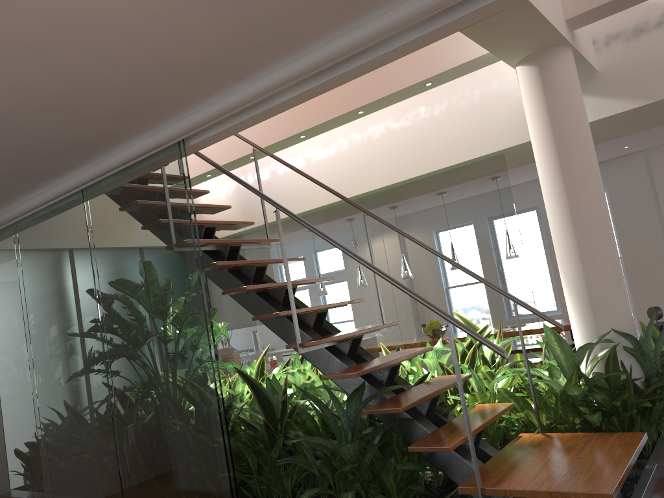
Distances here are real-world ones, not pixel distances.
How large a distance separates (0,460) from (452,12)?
4.34 metres

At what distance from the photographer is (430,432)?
8.75ft

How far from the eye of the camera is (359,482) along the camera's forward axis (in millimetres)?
2527

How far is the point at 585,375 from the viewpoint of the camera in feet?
9.92

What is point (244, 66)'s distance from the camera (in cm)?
233

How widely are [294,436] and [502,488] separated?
3.63ft

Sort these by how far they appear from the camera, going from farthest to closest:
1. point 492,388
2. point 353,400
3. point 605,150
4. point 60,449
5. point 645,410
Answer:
point 605,150 > point 60,449 > point 492,388 > point 645,410 > point 353,400

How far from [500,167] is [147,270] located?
9.09 ft

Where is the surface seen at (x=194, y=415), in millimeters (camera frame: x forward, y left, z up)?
(2888, 689, -835)

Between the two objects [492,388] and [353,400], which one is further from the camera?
[492,388]

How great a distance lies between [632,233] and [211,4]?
7732 millimetres

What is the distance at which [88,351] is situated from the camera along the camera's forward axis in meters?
3.45

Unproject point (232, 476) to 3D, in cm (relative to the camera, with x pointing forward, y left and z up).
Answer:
(279, 48, -110)

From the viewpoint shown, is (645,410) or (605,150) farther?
(605,150)

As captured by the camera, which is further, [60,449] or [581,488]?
[60,449]

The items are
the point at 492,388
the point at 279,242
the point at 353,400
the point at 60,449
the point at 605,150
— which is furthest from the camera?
the point at 605,150

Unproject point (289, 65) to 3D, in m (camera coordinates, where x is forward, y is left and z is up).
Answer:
(2.34, 0.17, 0.75)

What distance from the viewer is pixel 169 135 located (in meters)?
2.81

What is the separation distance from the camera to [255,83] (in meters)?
2.45

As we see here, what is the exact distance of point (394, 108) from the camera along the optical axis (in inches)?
190

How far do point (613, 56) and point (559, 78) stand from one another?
86 centimetres

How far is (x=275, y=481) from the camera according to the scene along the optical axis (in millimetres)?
2914

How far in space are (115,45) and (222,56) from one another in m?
0.40
